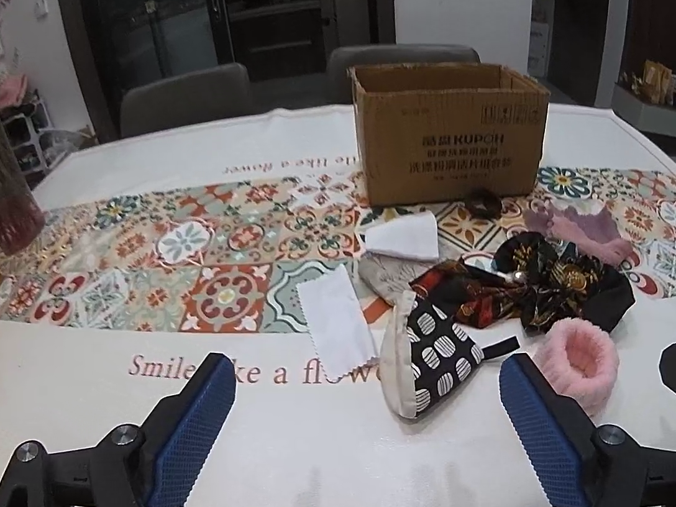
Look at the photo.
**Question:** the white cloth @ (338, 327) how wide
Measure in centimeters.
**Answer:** I'd estimate 5.4 cm.

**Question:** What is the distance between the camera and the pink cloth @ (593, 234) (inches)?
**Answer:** 16.7 in, roughly.

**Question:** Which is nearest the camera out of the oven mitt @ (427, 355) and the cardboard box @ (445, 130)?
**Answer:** The oven mitt is in front.

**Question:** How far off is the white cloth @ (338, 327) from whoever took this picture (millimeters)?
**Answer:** About 355 mm from the camera.

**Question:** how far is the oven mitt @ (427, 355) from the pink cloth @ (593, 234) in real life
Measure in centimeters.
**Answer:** Straight line: 30.1 cm.

